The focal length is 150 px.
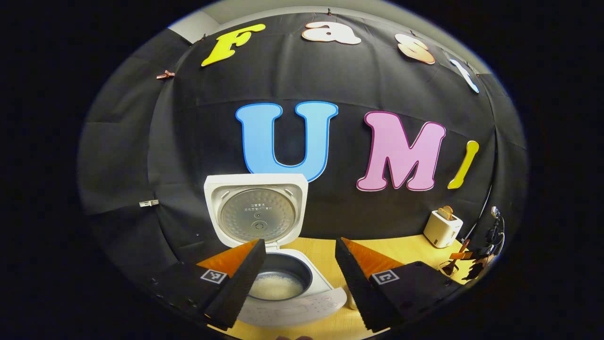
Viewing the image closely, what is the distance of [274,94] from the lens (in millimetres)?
432

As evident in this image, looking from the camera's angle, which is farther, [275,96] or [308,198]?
[308,198]

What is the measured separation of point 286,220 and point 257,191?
0.127 m

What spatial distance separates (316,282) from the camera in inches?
9.97

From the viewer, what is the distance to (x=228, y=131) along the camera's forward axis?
0.478m

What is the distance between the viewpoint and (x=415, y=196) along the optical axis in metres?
0.479

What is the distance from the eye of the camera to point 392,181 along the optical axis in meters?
0.466

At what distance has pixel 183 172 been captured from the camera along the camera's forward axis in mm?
531

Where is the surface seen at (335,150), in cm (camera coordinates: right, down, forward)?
(10.4, -7.1, 46.0)

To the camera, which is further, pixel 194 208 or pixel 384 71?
pixel 194 208

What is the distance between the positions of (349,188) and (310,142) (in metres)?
0.223

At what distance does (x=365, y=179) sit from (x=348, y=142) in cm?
15.6

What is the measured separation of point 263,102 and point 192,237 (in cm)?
78.1

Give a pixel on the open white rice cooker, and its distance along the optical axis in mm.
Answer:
(278, 264), 376 mm

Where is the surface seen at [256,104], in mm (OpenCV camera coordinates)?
(-151, -248, 442)

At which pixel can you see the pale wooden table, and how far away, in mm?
[405,245], 520 mm

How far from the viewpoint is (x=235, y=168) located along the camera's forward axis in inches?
20.31

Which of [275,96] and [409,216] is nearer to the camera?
[275,96]

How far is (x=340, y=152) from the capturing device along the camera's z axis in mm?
461
